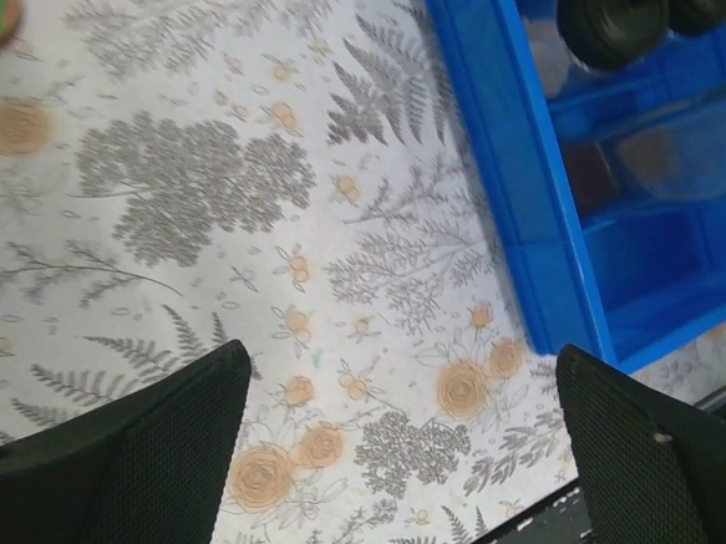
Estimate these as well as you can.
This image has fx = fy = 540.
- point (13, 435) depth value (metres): 0.296
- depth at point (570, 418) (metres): 0.132
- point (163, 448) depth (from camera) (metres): 0.098
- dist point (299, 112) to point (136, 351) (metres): 0.174
